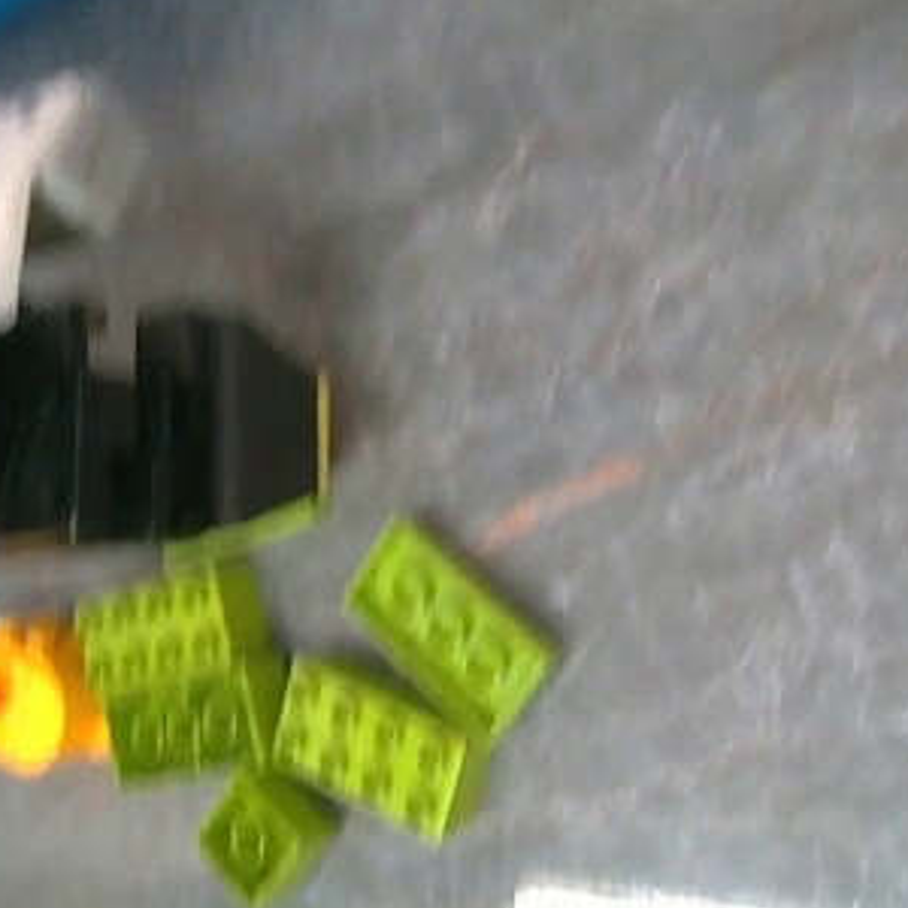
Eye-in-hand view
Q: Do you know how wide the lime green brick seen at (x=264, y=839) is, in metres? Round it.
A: I'd put it at 0.04m.
